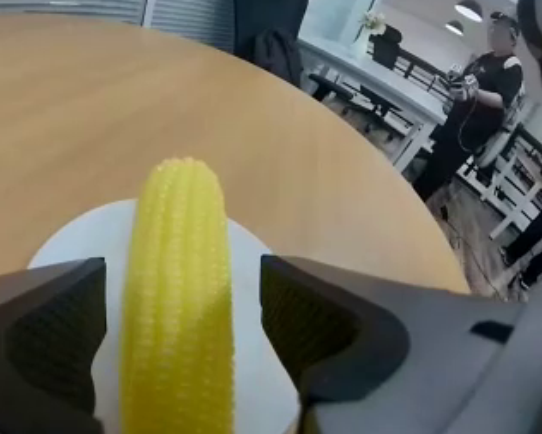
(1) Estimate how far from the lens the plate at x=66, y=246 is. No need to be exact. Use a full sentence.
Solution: The camera's distance to the plate at x=66, y=246 comes out to 12 cm.
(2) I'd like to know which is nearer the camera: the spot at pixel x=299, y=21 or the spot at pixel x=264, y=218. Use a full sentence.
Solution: When the spot at pixel x=299, y=21 and the spot at pixel x=264, y=218 are compared by distance to the camera, the closer is the spot at pixel x=264, y=218.
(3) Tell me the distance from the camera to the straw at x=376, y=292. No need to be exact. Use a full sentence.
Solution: This image doesn't seem to have a straw in it.
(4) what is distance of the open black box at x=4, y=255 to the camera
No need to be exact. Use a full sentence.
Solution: I can't answer that: there isn't an open black box in the photo.
